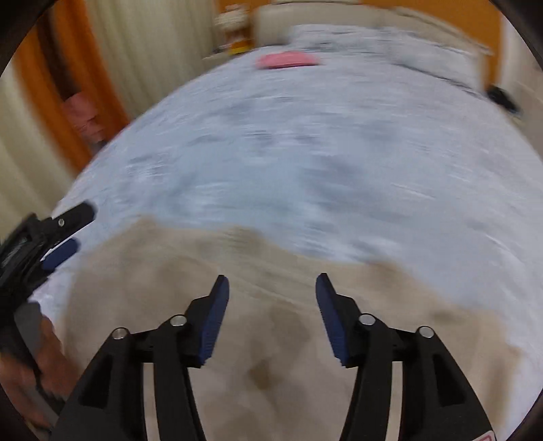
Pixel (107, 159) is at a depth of 39.9 centimeters.
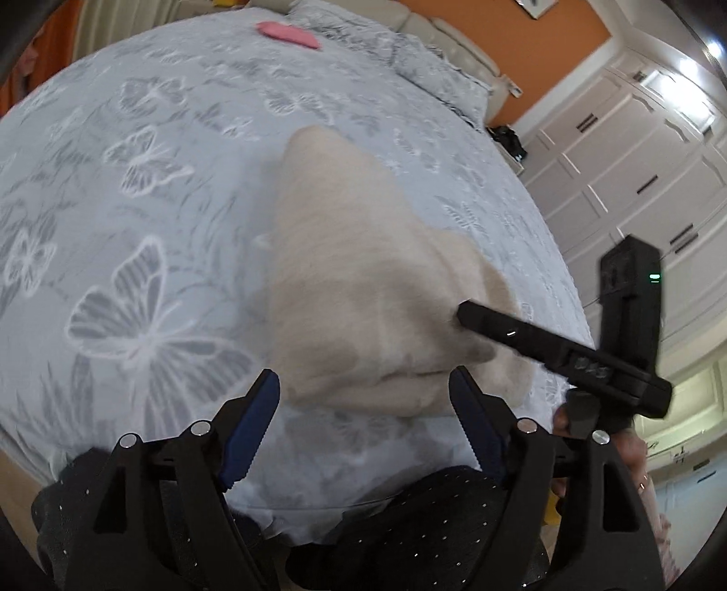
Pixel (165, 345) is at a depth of 15.8 centimeters.
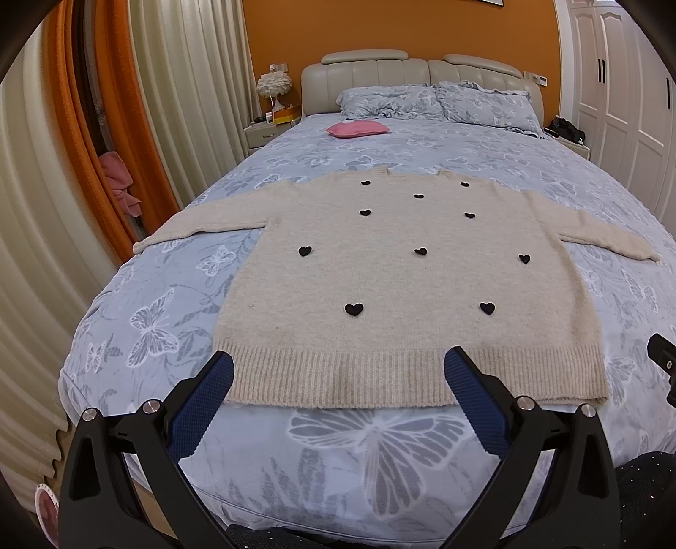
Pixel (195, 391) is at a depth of 7.4 centimeters.
